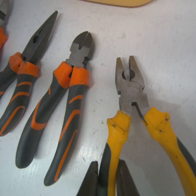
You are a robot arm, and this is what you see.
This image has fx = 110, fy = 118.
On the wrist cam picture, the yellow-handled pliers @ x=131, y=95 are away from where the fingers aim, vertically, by 4.7 cm up.
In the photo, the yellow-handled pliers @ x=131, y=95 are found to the right of the gripper.
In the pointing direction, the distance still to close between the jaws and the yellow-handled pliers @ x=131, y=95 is 3.1 cm.
